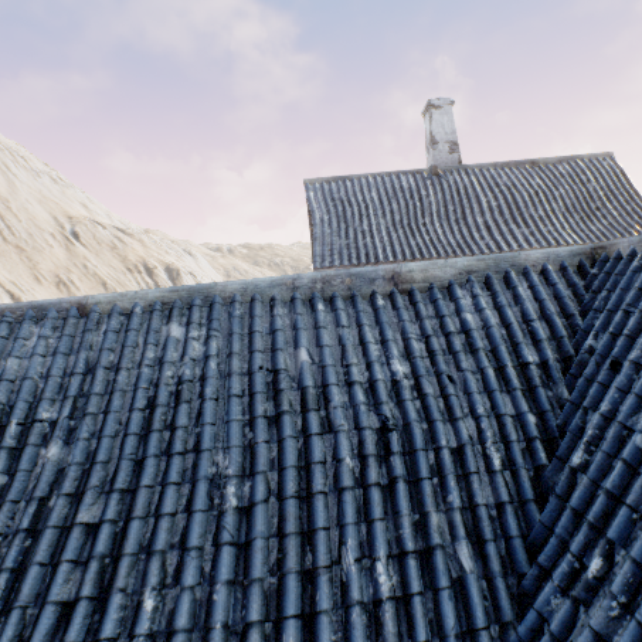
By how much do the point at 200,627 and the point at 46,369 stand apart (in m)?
2.39

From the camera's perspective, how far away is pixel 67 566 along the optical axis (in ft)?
10.3

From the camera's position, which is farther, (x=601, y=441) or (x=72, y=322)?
(x=72, y=322)

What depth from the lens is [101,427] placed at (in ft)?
12.1

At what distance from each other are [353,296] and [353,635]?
2.50 m

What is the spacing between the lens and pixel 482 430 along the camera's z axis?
3412mm

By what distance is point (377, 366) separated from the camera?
12.4 feet

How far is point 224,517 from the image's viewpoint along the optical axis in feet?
10.6

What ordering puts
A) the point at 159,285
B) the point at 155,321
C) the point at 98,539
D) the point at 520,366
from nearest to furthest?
1. the point at 98,539
2. the point at 520,366
3. the point at 155,321
4. the point at 159,285

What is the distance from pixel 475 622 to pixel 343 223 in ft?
36.6

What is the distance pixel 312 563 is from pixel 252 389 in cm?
130

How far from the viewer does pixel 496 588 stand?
290cm

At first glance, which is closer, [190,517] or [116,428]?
[190,517]

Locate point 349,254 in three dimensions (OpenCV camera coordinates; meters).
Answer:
(0.78, -1.82, 12.01)

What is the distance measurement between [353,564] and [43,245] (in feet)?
236

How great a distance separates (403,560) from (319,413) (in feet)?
3.70

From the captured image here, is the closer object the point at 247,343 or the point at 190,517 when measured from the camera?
the point at 190,517

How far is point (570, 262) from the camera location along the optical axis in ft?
14.0

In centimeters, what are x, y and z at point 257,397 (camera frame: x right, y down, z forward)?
(-49, 58, 366)

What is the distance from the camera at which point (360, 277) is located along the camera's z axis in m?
4.28

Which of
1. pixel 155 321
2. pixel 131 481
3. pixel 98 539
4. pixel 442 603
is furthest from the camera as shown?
pixel 155 321

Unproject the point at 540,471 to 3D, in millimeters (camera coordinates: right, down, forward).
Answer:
(1569, 1055, 3257)

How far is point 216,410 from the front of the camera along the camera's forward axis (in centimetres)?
368
